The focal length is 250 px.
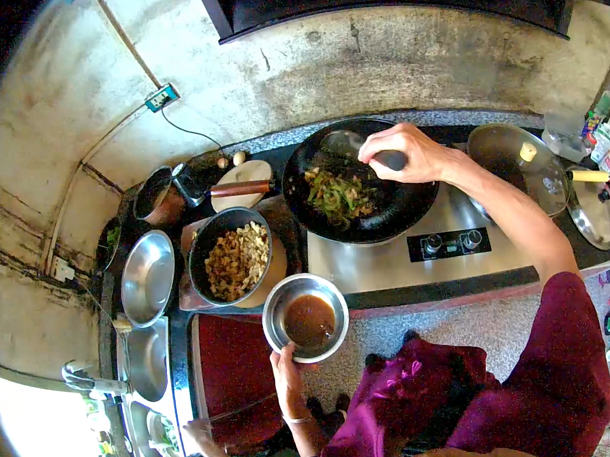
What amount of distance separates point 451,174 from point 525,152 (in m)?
0.345

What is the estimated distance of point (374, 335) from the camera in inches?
47.75

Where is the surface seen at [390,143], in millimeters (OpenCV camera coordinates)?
(99, -103, 269)

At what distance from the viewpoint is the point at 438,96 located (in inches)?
24.43

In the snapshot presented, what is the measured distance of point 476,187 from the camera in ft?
0.802

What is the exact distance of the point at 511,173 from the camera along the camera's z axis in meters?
0.433

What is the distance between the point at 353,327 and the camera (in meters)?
1.259

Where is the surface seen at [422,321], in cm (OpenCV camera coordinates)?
(63.7, 51.8, 117.9)

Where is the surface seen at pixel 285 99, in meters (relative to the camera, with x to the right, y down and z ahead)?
(-0.072, -0.399, 0.690)

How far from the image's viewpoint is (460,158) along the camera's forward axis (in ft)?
0.848

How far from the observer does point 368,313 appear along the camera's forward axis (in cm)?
127.5

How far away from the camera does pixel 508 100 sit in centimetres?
53.7

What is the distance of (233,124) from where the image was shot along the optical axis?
777 millimetres
